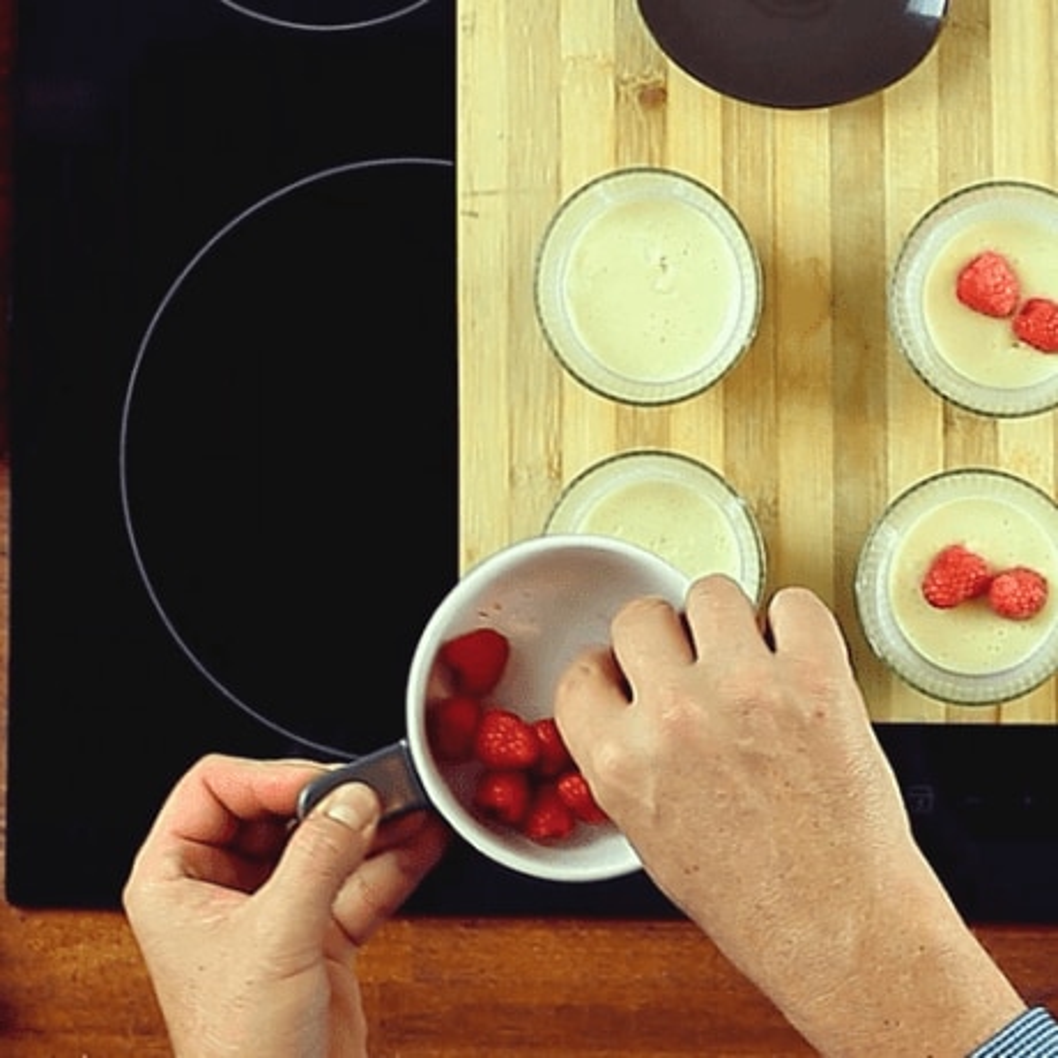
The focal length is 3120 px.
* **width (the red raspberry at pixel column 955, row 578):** 18 mm
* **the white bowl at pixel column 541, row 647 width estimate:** 103 mm
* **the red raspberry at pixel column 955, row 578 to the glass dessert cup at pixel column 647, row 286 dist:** 142 mm
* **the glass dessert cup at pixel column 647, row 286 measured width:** 79 mm
